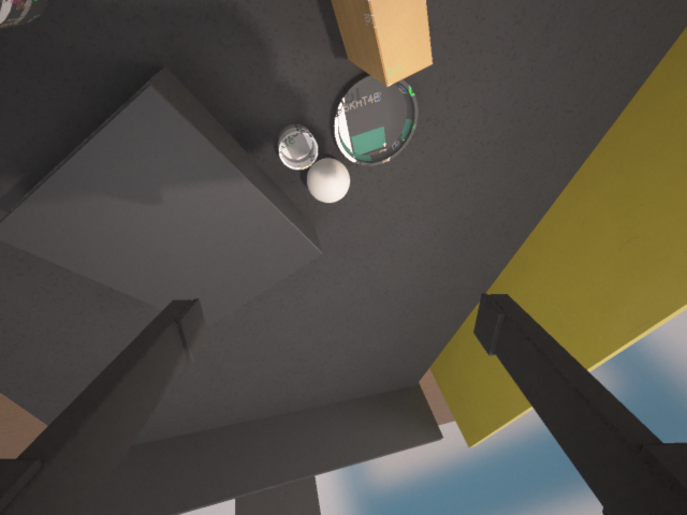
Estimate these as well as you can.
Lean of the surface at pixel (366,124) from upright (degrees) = 90
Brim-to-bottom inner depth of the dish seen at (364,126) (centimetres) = 1.0
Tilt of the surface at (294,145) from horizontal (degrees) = 0
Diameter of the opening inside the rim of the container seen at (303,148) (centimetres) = 3.0
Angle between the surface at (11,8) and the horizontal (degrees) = 90
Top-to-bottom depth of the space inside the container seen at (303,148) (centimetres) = 1.6
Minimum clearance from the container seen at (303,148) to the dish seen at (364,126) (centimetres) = 1.8
